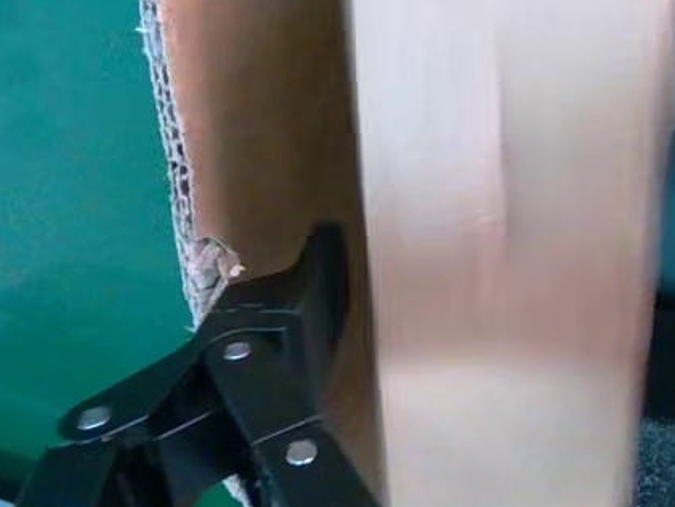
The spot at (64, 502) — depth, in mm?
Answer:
95 mm.
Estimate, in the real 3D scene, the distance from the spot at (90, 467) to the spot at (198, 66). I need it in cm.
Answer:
7.9 cm.
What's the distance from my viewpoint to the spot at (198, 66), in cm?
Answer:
14.5 cm.
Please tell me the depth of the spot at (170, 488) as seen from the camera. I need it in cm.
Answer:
11.4 cm.
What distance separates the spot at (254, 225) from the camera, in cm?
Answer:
16.7 cm.
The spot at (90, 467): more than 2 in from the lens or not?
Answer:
Yes.
